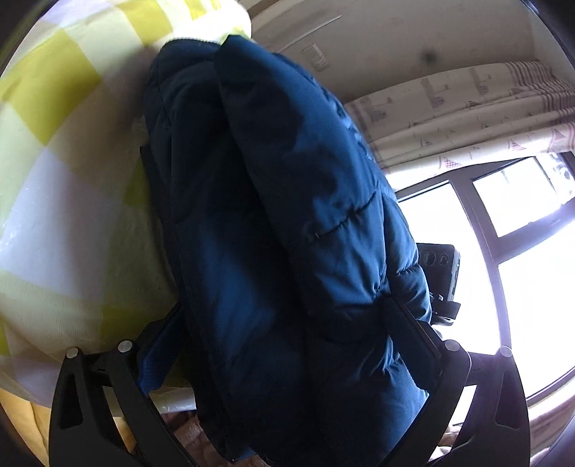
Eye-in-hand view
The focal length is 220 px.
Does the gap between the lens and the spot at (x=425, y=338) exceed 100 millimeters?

no

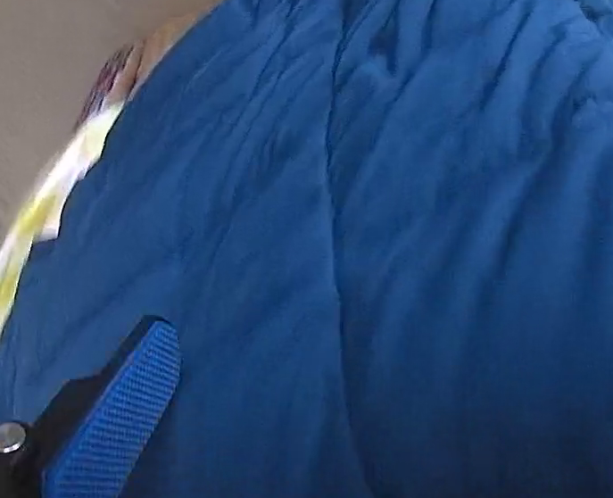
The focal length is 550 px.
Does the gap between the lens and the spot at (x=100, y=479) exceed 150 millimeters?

no

